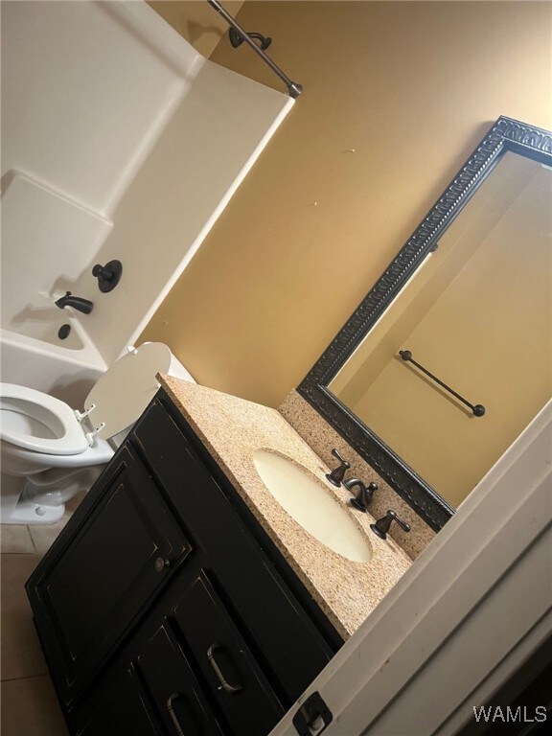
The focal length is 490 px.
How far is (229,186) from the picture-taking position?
1994 mm

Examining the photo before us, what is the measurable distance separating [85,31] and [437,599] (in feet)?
7.80

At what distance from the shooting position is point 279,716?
2.80ft

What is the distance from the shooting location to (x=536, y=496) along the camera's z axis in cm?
48

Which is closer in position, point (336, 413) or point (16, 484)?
point (336, 413)

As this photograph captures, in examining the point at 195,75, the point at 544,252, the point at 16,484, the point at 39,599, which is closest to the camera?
the point at 544,252

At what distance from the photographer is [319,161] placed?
175cm

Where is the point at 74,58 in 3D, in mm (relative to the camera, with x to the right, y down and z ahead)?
(-838, -1284, 2020)

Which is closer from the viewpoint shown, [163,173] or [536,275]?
[536,275]

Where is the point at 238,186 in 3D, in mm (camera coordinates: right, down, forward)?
(-157, -751, 2012)

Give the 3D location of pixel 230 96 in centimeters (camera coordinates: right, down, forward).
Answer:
(-19, -115, 206)

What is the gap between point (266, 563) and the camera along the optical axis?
0.97 m

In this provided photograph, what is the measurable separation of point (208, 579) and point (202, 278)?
1.34 m

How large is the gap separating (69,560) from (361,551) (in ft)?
2.78

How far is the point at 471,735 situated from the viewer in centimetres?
49

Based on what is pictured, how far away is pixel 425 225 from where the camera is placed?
143cm

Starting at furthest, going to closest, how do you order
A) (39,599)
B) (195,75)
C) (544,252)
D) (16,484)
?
(195,75) > (16,484) > (39,599) > (544,252)

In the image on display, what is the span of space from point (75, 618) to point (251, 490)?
70 centimetres

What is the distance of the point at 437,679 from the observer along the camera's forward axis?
504 mm

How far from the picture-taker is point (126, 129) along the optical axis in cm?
227

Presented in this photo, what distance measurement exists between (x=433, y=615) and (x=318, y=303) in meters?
1.25

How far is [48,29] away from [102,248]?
2.97 ft

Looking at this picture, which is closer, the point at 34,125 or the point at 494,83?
the point at 494,83
